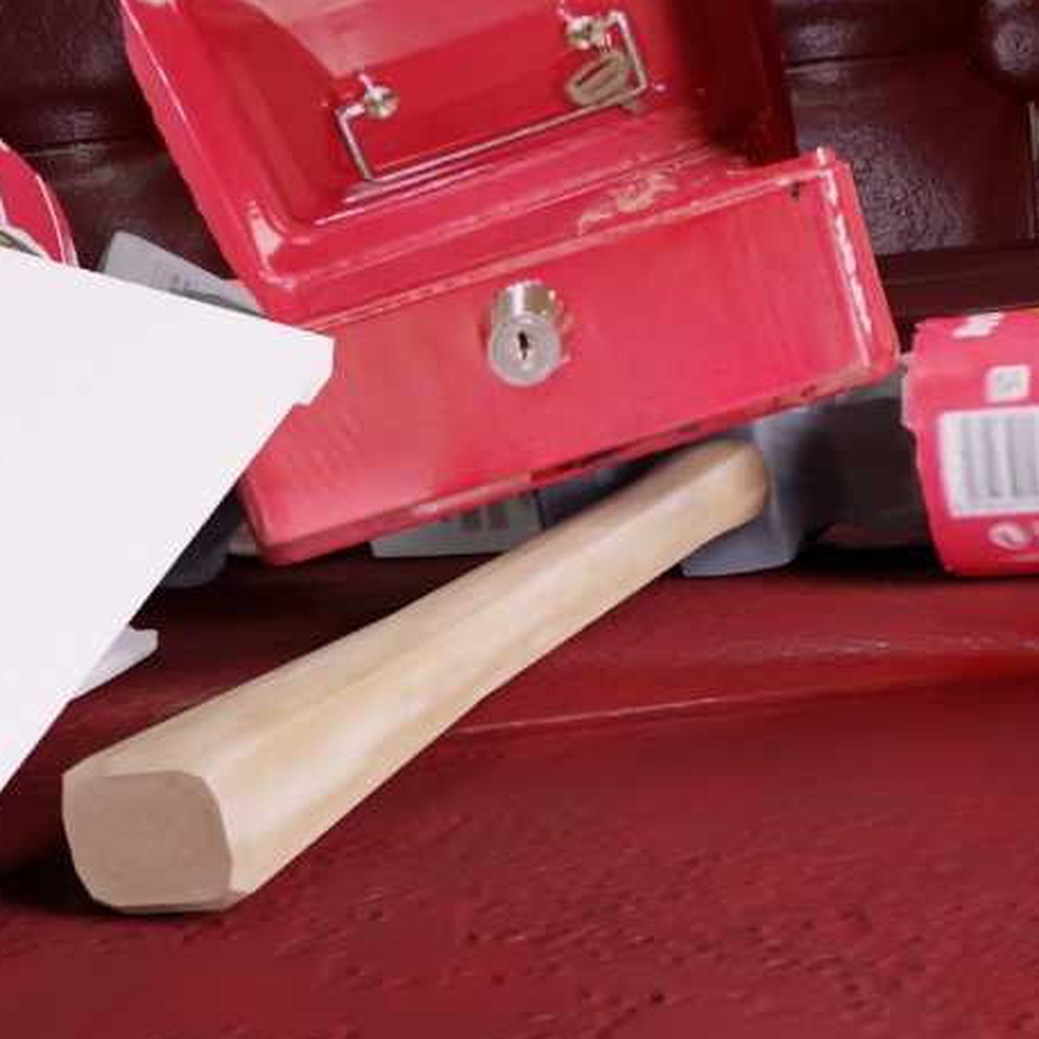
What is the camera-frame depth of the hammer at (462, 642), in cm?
47.2
